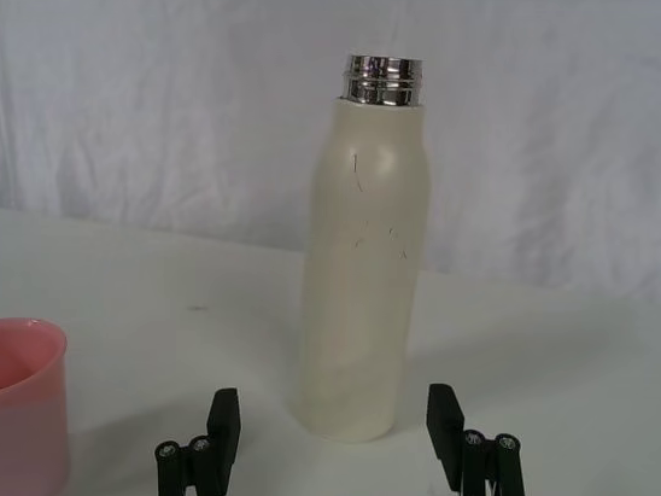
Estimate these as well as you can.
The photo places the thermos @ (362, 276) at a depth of 10.3 inches.
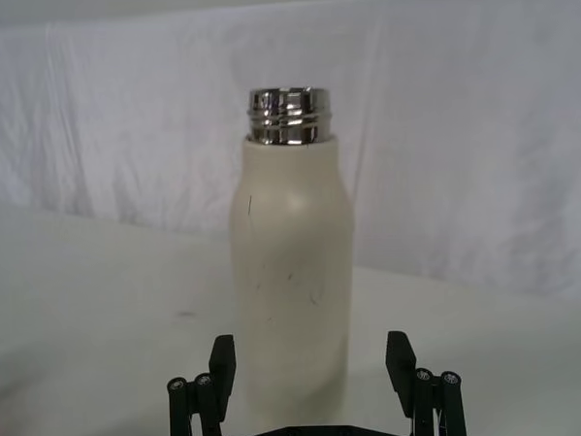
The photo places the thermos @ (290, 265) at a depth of 6.9 inches.
